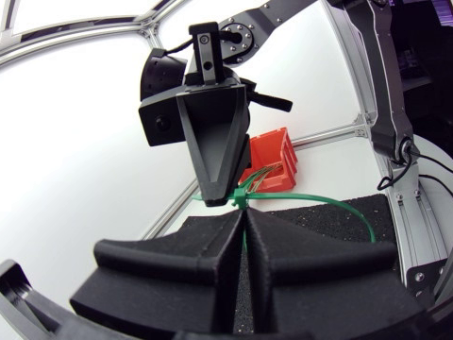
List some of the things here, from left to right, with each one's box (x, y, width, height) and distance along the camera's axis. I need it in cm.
black foam mat: [184, 194, 215, 140]; 41.3 cm
red plastic bin: [240, 128, 57, 65]; 74.5 cm

